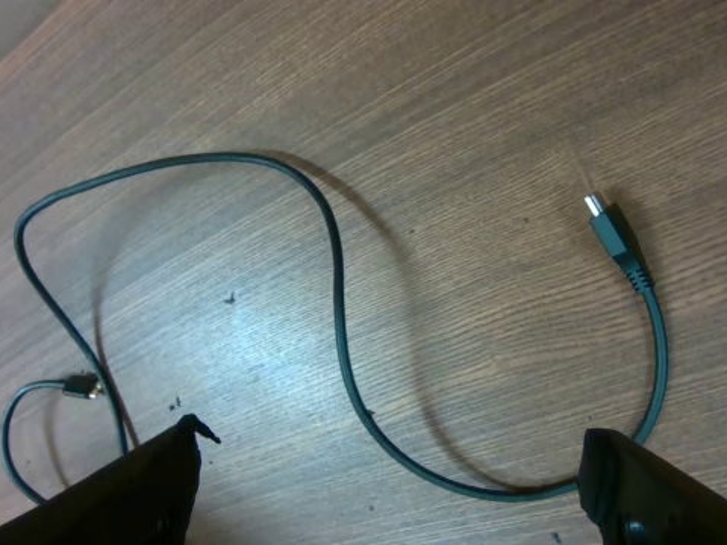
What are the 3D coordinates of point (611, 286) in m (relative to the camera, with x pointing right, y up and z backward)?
(0.121, -0.007, -0.232)

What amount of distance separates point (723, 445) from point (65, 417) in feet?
1.428

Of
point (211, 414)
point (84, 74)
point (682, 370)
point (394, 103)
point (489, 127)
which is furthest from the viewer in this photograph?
point (84, 74)

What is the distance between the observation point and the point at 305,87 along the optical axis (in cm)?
30.4

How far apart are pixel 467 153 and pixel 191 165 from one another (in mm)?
190

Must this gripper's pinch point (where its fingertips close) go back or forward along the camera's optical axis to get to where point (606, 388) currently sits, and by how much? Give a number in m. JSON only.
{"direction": "forward", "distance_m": 0.139}

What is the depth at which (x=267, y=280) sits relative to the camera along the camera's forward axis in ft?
1.037

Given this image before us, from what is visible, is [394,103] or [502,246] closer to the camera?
[502,246]

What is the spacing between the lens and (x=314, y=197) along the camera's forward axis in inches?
11.82

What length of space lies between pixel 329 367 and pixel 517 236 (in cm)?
13.4

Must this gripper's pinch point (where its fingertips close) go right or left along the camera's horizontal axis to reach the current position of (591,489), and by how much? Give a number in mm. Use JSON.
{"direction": "right", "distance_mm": 38}

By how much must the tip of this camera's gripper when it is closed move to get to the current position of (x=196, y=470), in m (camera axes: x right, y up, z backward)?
(-0.039, -0.004, -0.003)

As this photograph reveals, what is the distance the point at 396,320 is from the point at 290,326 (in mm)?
71

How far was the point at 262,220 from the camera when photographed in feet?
1.042

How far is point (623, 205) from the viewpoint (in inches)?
9.06

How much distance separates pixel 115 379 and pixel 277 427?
0.141 meters

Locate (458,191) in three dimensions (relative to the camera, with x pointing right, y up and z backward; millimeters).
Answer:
(52, 44, -264)

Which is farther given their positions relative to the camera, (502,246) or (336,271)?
(336,271)

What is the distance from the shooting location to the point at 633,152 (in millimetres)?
228

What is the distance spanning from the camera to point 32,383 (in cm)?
40.8

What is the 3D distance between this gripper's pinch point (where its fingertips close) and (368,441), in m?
0.203

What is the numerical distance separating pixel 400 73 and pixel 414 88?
0.013m

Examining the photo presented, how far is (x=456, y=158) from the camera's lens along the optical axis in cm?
26.4

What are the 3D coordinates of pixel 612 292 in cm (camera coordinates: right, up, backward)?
(12.2, -1.0, -23.2)

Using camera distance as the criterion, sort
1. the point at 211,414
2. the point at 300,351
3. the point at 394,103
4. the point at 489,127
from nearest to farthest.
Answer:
1. the point at 489,127
2. the point at 394,103
3. the point at 300,351
4. the point at 211,414

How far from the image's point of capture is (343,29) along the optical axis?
29.3 cm

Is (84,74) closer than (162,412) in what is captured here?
No
